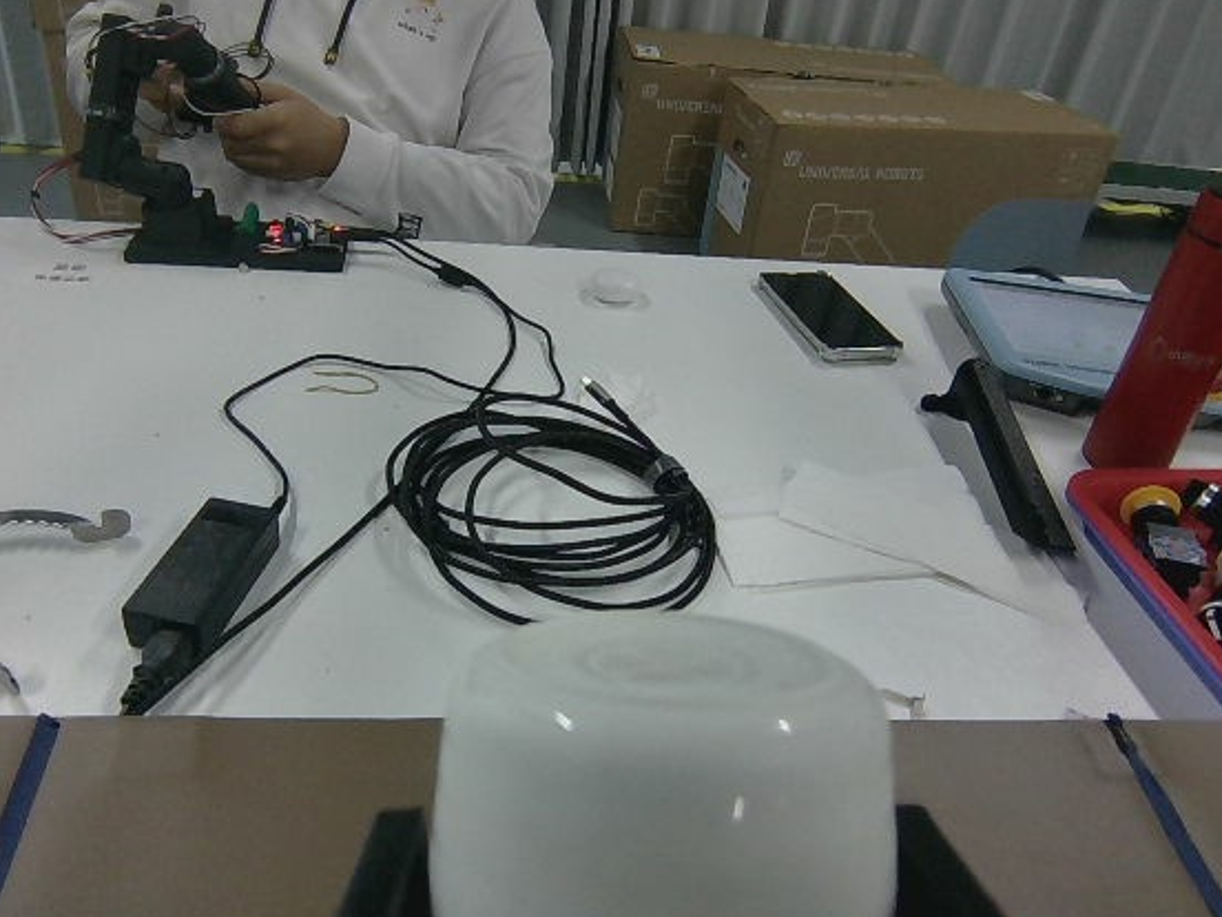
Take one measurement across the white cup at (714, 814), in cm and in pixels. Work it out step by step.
True size ≈ 5.7 cm
Edge pixels: (432, 814), (893, 814)
Size in pixels = 893 - 432 = 461 px
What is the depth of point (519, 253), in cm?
104.0
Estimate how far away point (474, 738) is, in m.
0.121
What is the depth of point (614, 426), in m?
0.770
